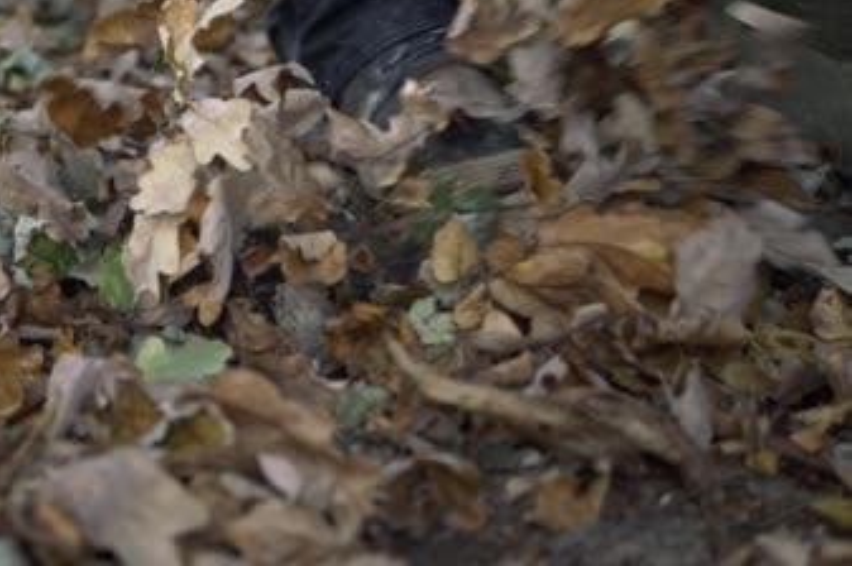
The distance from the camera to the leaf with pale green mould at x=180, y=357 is 6 feet.
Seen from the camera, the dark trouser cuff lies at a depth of 7 feet.
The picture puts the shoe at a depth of 7 feet.
